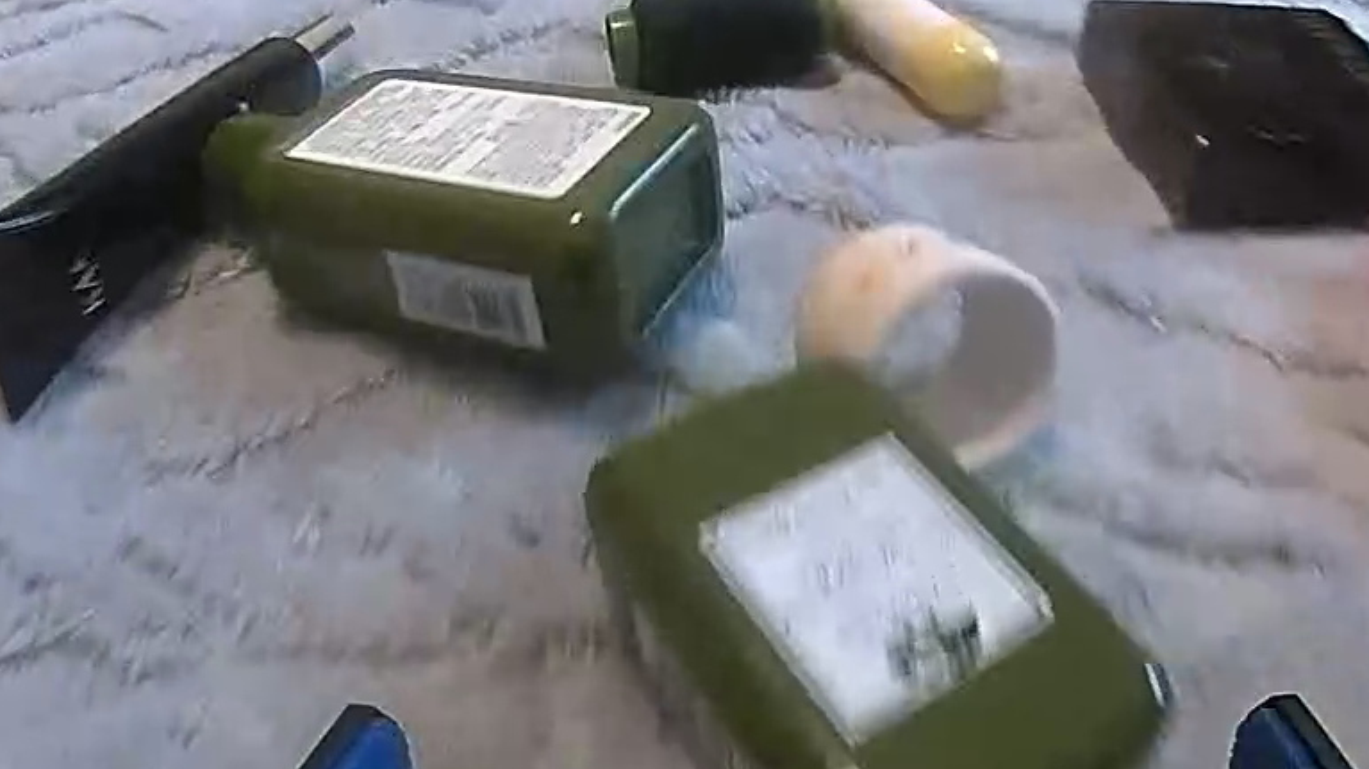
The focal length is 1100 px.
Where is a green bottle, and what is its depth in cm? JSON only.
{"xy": [882, 641], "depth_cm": 10.5}
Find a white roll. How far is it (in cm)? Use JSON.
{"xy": [954, 338], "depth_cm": 15.0}
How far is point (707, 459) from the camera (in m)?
0.121
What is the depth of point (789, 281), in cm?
18.8
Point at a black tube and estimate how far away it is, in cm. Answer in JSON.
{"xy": [115, 231], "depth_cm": 16.8}
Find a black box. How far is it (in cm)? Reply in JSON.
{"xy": [1275, 115], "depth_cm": 20.8}
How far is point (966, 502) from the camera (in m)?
0.118
